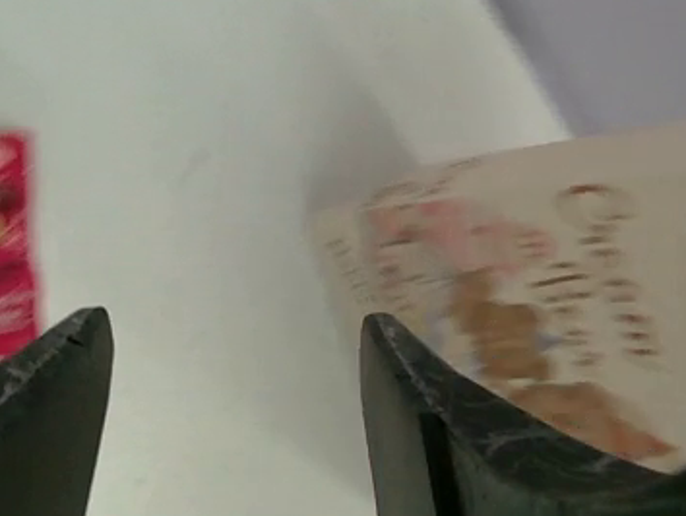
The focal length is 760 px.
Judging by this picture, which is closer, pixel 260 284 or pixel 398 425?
pixel 398 425

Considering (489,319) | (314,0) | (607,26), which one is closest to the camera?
(489,319)

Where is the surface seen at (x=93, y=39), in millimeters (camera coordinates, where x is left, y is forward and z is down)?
(128, 377, -112)

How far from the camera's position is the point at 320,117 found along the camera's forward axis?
0.48 m

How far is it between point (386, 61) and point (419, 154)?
69 mm

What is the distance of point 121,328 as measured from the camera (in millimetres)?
382

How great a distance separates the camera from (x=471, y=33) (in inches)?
23.10

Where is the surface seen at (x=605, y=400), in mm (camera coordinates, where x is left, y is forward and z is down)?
(-121, 368, 66)

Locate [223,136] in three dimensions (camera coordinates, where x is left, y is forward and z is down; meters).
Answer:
(0.068, 0.429, -0.069)

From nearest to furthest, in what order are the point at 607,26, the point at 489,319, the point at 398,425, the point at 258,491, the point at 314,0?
1. the point at 398,425
2. the point at 489,319
3. the point at 258,491
4. the point at 314,0
5. the point at 607,26

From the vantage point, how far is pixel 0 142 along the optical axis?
332mm

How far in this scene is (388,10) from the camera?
0.53 meters

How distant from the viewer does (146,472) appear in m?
0.39

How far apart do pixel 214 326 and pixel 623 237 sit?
213mm

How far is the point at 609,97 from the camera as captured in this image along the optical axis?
0.64 meters

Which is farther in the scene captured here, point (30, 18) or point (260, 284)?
point (260, 284)

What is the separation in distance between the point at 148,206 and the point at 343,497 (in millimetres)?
222

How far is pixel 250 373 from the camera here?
0.44 m

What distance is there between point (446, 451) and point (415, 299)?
0.35 meters

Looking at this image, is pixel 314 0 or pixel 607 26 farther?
pixel 607 26

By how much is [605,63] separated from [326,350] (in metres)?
0.33

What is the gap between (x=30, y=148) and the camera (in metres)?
0.35

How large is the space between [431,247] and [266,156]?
11.3 centimetres
